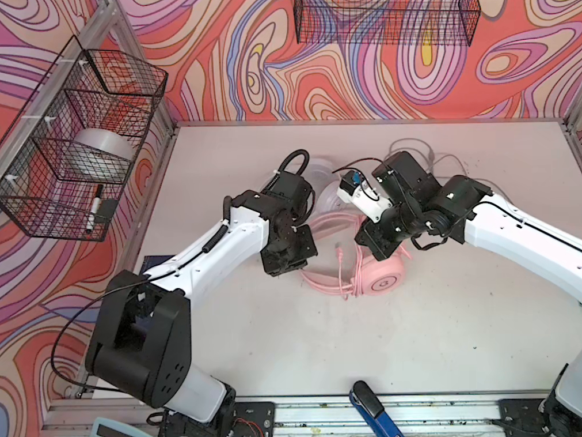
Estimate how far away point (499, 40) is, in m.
1.099
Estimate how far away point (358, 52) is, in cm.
111.7
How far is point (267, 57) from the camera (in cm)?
111.7
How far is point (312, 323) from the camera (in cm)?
86.0
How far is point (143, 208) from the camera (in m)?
1.095
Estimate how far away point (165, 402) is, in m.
0.460
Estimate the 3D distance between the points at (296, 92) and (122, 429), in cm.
85.0
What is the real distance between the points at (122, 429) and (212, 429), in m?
0.184
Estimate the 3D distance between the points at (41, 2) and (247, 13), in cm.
41.3
